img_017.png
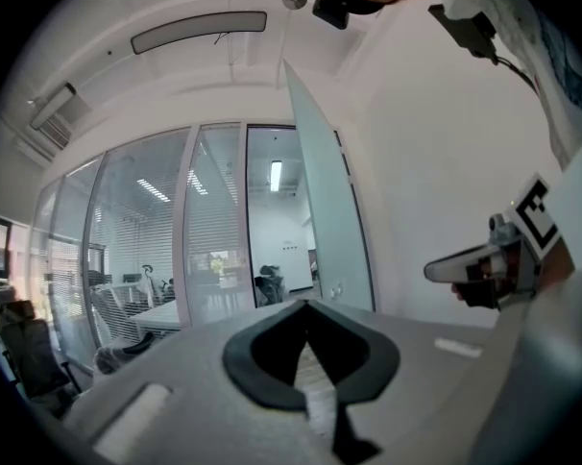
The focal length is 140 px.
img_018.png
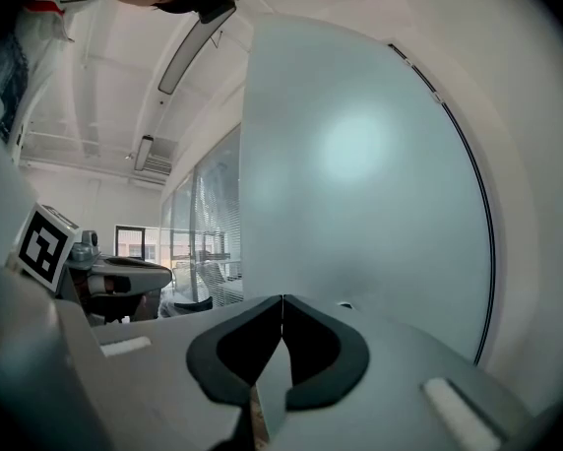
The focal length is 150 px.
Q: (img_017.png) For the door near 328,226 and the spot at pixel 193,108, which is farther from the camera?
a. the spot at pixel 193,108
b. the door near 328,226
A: a. the spot at pixel 193,108
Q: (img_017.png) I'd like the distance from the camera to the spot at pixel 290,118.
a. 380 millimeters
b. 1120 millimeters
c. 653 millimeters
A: b. 1120 millimeters
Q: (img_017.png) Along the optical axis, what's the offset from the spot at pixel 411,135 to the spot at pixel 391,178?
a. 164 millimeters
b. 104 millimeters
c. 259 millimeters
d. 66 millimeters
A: c. 259 millimeters
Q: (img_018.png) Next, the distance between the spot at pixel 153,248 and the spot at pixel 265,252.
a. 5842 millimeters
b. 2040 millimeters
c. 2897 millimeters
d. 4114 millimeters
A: d. 4114 millimeters
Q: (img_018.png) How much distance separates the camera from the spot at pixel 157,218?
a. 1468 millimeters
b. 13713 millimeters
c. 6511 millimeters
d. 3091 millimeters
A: d. 3091 millimeters
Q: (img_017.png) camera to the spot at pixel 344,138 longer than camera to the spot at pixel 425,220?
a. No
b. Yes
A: b. Yes
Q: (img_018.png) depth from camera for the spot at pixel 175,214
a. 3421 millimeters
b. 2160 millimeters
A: b. 2160 millimeters
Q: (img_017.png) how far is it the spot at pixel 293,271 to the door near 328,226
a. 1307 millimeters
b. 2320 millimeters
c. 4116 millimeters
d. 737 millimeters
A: c. 4116 millimeters
